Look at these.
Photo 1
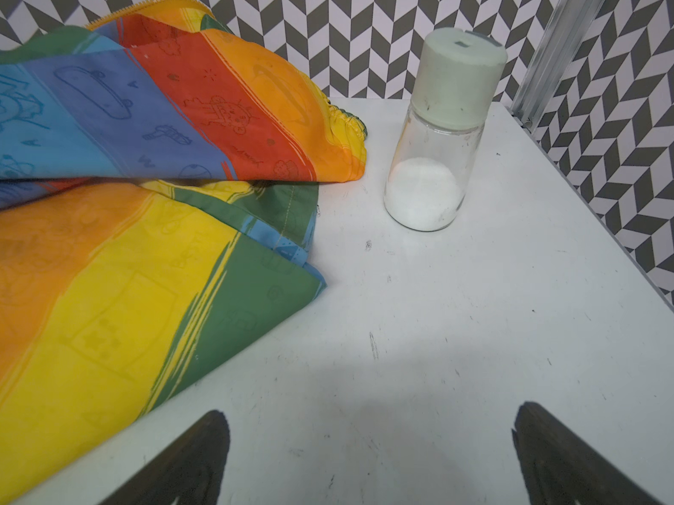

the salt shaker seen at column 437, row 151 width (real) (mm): 50
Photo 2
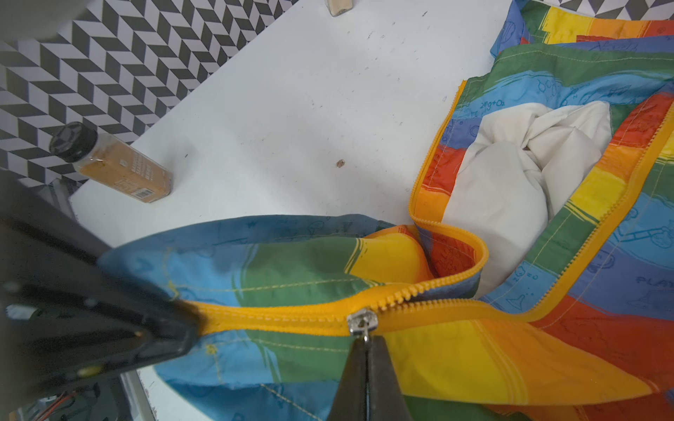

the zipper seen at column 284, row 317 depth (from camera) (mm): 97
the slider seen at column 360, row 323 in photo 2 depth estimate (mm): 87
